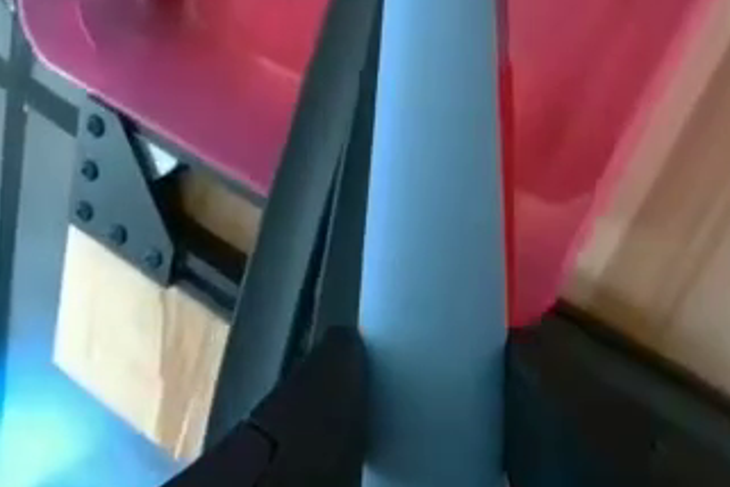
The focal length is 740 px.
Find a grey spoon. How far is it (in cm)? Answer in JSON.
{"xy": [433, 158], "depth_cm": 10.5}
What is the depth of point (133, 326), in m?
0.352
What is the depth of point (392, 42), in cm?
10.8
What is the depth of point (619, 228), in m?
0.225
